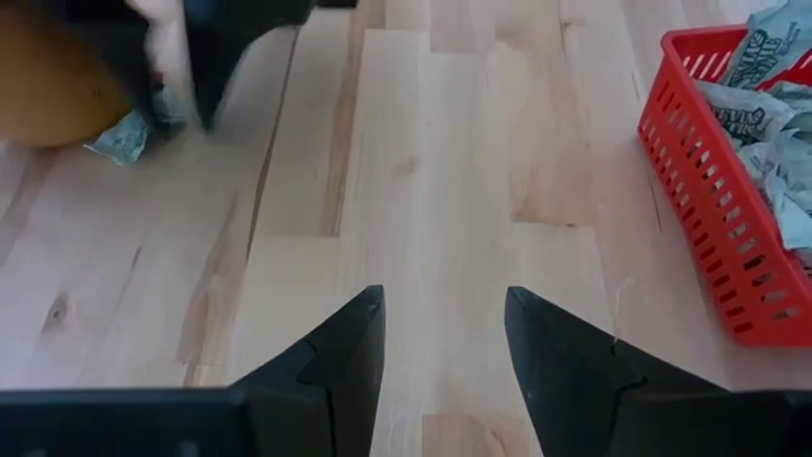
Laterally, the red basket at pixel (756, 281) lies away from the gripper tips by 12.9 cm to the right.
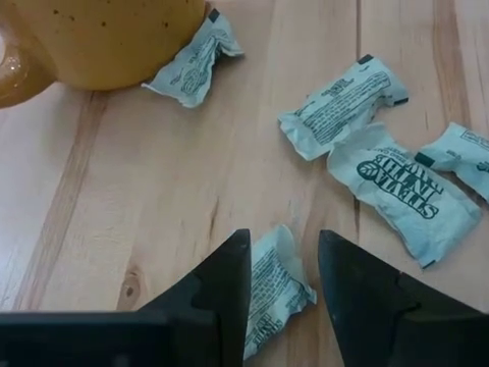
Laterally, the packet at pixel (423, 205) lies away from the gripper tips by 4.9 cm to the right.
